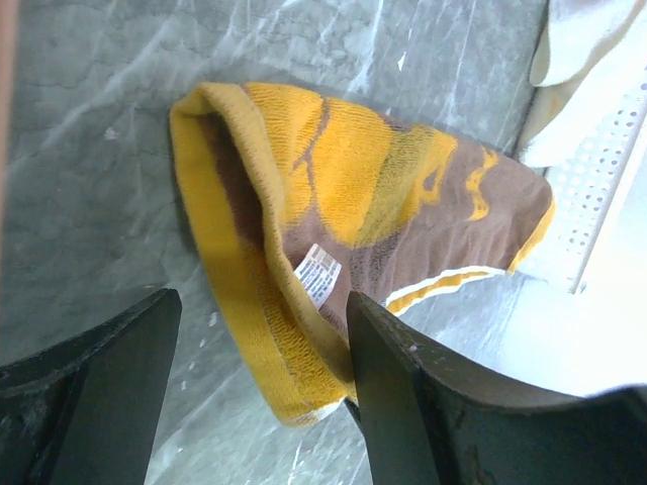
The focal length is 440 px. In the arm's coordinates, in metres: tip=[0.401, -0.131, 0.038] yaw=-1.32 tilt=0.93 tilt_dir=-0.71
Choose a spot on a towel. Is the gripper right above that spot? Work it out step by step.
Towel: pixel (606, 35)
Spot straight below the gripper: (258, 295)
Error right in the image: about 0.401 m
Error up in the image: about 0.095 m
Image right, in the arm's axes = (cos(yaw), sin(yaw)) = (cos(-1.32), sin(-1.32)) = (0.248, -0.969)
Image up, in the arm's axes = (-sin(yaw), cos(yaw)) = (0.969, 0.248)
Move = error right * image right + error up * image up = 0.401 * (0.248, -0.969) + 0.095 * (0.969, 0.248) = (0.192, -0.365) m
Goal = tip + move = (0.401, -0.131) + (0.192, -0.365) = (0.593, -0.496) m
Length of the move = sqrt(0.192^2 + (-0.365)^2) = 0.412 m
Lined up (within 0.02 m)? 0.412 >= 0.02, so no
